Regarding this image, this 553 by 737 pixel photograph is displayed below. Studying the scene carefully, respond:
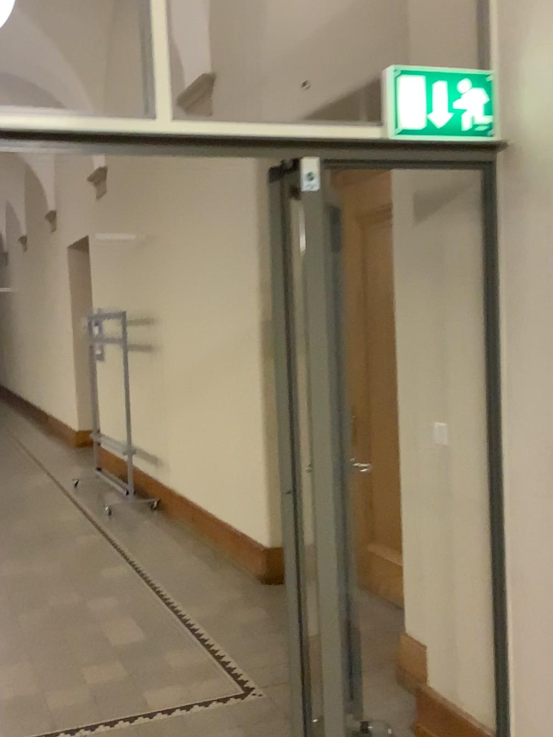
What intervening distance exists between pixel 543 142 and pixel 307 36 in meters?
2.16

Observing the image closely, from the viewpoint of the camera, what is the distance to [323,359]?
2578 millimetres

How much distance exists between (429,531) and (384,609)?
506 millimetres

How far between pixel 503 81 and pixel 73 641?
332 centimetres

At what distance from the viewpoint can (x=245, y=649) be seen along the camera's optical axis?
4243mm

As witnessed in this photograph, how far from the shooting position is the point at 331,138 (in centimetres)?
252

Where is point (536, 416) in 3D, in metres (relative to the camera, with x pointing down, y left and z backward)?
(0.15, -0.78, -2.65)

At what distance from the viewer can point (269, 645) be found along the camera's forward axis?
168 inches

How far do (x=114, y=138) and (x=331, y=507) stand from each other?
1.23 m

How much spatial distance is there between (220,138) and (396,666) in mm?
1785

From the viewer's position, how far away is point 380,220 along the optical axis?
3825 millimetres

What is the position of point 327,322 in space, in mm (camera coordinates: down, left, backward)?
(-135, -149, -2572)

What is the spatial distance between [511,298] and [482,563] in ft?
2.95

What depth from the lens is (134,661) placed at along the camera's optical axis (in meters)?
4.12

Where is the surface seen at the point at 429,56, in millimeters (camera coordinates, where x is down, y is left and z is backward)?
(-1074, -526, -3026)

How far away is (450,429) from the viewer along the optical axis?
3.05 meters

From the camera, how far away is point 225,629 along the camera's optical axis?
14.8 feet

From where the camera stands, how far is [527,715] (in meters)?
2.79
